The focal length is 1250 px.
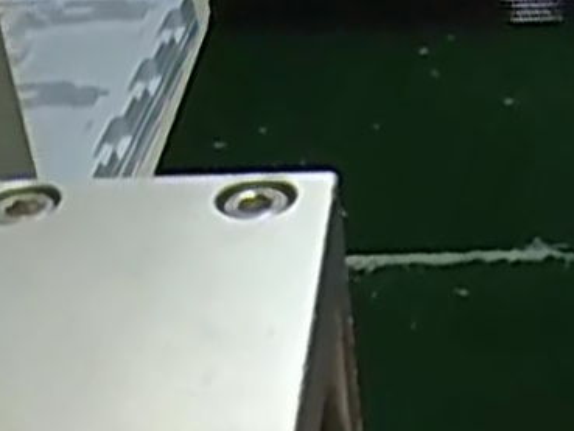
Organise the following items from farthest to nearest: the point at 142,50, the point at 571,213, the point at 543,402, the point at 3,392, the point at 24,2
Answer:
the point at 24,2
the point at 142,50
the point at 571,213
the point at 543,402
the point at 3,392

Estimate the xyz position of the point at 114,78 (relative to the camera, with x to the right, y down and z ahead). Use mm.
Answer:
(-94, -75, 708)

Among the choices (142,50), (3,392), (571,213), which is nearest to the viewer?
(3,392)

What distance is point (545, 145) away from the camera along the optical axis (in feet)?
2.216

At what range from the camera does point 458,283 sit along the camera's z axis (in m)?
0.557

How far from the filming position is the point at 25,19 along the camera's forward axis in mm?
802

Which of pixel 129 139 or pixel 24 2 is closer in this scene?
pixel 129 139

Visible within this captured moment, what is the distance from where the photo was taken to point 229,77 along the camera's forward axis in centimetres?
74.8

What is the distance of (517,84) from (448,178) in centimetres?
8.3

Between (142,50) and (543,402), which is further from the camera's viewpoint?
(142,50)

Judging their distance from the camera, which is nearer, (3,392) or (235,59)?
(3,392)

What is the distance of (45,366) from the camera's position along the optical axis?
0.132 m

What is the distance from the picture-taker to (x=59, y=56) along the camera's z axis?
0.757m

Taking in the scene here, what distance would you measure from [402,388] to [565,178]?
0.597ft

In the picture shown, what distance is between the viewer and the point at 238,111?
72.1 centimetres

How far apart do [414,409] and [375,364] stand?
2.6cm

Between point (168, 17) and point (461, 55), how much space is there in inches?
7.01

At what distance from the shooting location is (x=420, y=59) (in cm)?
75.7

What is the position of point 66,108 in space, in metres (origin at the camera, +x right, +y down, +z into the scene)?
(-0.118, -0.057, 0.691)

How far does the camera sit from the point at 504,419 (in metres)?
0.531

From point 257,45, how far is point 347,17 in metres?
0.063

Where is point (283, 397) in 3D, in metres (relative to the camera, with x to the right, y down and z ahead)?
(0.000, 0.018, 0.122)

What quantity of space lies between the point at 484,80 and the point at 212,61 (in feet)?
0.542
